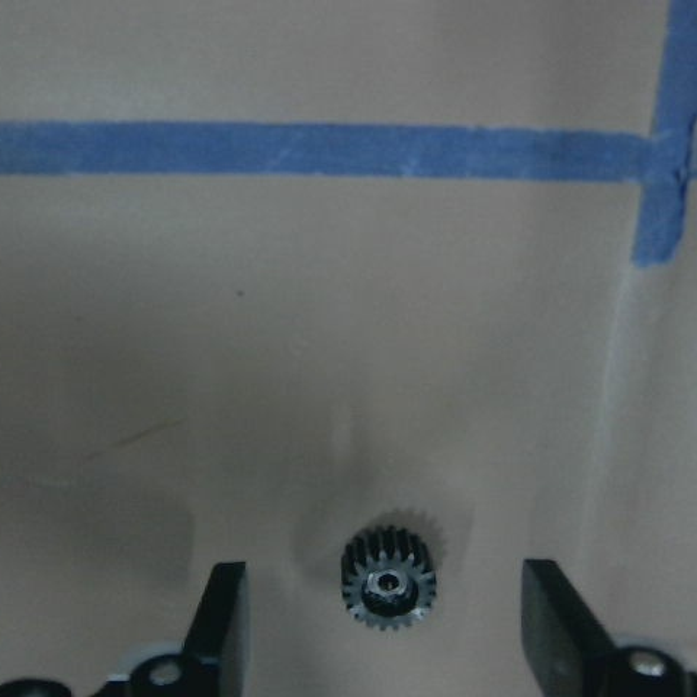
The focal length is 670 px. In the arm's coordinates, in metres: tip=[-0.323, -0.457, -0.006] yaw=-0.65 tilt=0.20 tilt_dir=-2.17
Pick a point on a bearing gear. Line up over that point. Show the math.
Bearing gear: pixel (388, 583)
Where the gripper would land: (382, 591)
Offset right in the picture ≈ 0.002 m
Offset up in the picture ≈ 0.001 m
Picture right, in the arm's axes = (cos(yaw), sin(yaw)) = (cos(-0.65), sin(-0.65)) = (0.796, -0.605)
Picture up, in the arm's axes = (-sin(yaw), cos(yaw)) = (0.605, 0.796)
Move = offset right * picture right + offset up * picture up = 0.002 * (0.796, -0.605) + 0.001 * (0.605, 0.796) = (0.002, 0.000) m
New position = tip + move = (-0.323, -0.457) + (0.002, 0.000) = (-0.321, -0.457) m
Length of the move = sqrt(0.002^2 + 0.000^2) = 0.002 m
Lined up before the move (within 0.02 m)? 0.002 < 0.02, so yes
